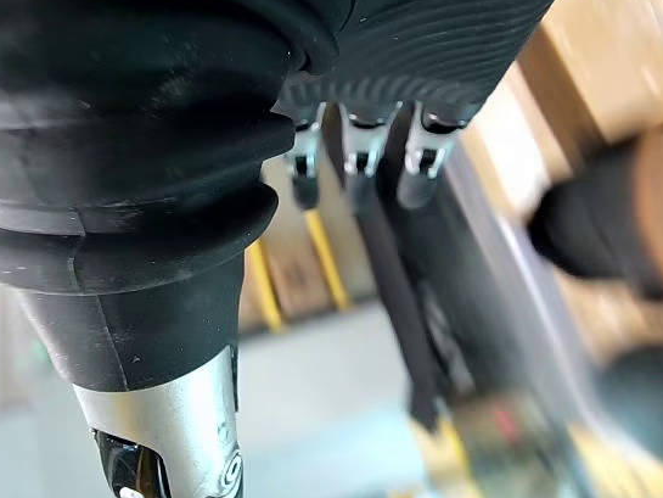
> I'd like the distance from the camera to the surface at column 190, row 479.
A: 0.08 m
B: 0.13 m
A: 0.08 m
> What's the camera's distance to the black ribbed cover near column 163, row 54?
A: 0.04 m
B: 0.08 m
A: 0.04 m
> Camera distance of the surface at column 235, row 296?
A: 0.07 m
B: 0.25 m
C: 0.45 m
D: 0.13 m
A: 0.07 m
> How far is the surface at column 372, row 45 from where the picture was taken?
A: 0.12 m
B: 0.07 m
B: 0.07 m
